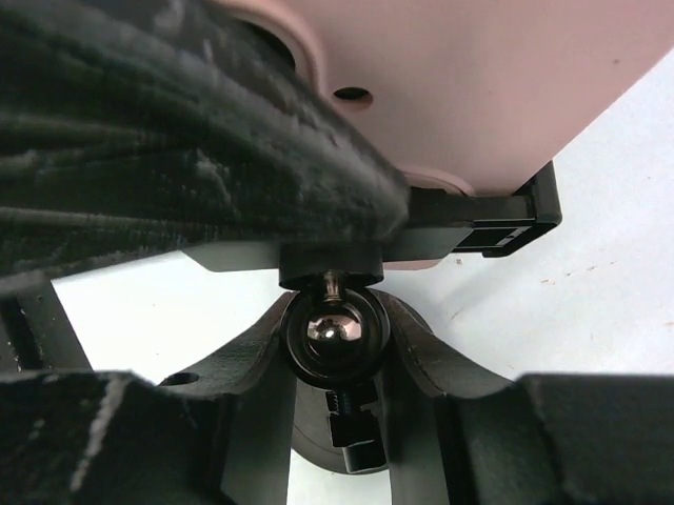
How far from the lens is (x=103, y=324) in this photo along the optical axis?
0.961ft

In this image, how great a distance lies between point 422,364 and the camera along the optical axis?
0.269ft

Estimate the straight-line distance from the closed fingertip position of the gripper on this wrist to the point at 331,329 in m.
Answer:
0.05

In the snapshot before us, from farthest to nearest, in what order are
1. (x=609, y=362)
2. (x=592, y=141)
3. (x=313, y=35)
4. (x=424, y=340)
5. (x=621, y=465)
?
(x=592, y=141) → (x=609, y=362) → (x=424, y=340) → (x=313, y=35) → (x=621, y=465)

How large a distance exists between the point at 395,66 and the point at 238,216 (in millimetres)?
33

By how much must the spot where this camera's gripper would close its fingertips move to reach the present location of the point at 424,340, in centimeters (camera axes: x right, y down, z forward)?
(2.1, 0.3, -5.3)

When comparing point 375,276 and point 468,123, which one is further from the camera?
point 375,276

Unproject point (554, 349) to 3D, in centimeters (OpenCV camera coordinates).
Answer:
(13.4, 5.9, 25.9)

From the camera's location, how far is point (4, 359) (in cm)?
28.5

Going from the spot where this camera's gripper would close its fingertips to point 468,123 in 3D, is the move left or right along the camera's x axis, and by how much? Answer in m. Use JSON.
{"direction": "right", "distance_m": 0.025}

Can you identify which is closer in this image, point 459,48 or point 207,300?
point 459,48

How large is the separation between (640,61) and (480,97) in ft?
0.08

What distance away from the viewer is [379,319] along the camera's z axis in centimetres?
10.3

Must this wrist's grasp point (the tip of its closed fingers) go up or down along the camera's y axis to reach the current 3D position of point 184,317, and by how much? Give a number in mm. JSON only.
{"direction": "down", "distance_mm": 26}

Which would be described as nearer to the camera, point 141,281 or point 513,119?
point 513,119

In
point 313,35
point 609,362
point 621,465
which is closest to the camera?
point 621,465

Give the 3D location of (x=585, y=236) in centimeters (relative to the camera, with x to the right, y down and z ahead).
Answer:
(16.6, -1.4, 27.9)

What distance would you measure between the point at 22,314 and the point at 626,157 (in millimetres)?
453

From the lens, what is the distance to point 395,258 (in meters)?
0.12

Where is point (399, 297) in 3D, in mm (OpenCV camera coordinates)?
(39, 28, 278)

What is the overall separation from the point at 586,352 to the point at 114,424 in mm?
286

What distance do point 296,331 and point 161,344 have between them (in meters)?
0.22

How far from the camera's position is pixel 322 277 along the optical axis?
10.5 centimetres

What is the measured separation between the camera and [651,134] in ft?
0.97

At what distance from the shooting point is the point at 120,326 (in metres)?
0.29

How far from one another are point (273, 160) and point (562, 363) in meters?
0.26

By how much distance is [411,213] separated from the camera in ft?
0.33
